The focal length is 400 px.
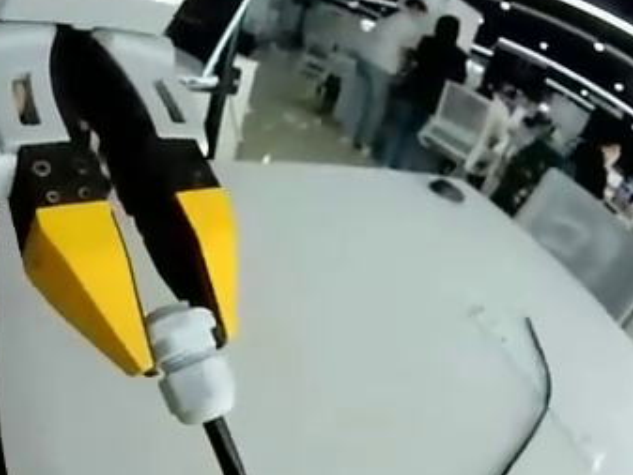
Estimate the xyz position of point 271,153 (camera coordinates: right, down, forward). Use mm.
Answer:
(-326, -652, 3000)

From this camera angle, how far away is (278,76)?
183.01 inches

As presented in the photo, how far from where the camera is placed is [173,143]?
4.97 inches

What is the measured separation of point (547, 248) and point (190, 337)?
1.162 m

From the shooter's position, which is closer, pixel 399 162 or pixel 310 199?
pixel 310 199

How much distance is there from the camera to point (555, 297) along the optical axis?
748mm

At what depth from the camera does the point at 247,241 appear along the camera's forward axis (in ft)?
1.661

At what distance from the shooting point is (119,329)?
0.084 m

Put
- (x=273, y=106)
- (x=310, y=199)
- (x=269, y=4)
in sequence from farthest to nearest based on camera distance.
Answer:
(x=269, y=4) > (x=273, y=106) > (x=310, y=199)

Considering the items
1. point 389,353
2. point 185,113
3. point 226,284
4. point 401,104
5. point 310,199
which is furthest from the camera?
point 401,104

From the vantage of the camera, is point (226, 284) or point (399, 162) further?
point (399, 162)

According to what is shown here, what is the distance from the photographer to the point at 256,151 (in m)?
2.944

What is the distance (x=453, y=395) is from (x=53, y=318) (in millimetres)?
420

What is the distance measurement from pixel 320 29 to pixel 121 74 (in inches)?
202.40

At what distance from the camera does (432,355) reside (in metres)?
0.443

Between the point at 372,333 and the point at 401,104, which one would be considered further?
the point at 401,104

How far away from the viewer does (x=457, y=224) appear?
2.763ft

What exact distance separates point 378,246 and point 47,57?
55.0cm

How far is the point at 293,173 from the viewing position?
75.1cm

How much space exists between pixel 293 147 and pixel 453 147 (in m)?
1.281

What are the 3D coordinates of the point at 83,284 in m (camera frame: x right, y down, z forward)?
(-0.054, 0.010, 0.080)

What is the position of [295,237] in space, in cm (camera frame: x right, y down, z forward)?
(-2.8, 0.0, 55.2)

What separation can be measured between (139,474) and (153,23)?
27.3cm
